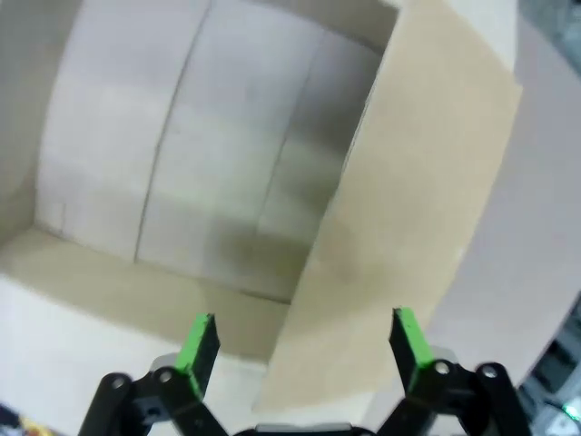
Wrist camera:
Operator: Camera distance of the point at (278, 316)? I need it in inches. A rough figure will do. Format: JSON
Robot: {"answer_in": 11}
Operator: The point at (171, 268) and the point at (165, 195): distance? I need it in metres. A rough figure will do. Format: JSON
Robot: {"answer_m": 0.07}
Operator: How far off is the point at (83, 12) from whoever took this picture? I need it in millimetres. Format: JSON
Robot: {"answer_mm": 210}
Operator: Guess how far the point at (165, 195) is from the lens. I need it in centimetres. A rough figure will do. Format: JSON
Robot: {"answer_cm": 28}
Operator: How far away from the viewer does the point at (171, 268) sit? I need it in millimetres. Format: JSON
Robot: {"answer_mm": 296}
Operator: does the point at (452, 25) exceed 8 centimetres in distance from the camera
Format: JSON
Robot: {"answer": true}
